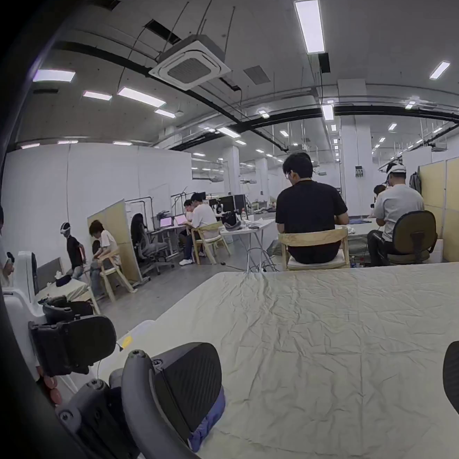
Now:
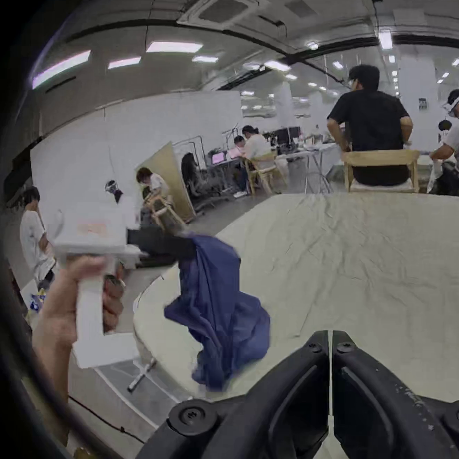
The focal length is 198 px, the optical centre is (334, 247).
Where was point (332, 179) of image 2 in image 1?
[273, 252]
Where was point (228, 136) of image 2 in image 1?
[176, 199]
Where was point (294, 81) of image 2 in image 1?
[243, 147]
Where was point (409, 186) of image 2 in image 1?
[341, 259]
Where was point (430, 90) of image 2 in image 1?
[366, 157]
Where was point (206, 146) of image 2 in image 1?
[155, 207]
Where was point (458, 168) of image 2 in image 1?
[386, 236]
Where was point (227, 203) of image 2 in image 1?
[173, 269]
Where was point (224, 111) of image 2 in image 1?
[175, 172]
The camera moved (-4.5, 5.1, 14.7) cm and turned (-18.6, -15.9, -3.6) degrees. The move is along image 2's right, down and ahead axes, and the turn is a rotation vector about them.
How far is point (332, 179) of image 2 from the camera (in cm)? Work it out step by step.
Same point in image 1: (273, 252)
Lens distortion: small
Without the rotation = (273, 252) rotated by (18.6, 15.9, 3.6) degrees = (331, 185)
Disparity in y = 185 - 179 = 6 px, too small to triangulate
Estimated depth ~ 209.8 cm
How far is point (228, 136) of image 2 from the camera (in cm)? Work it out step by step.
Same point in image 1: (176, 199)
Lens distortion: too large to triangulate
Estimated depth ~ 438.6 cm
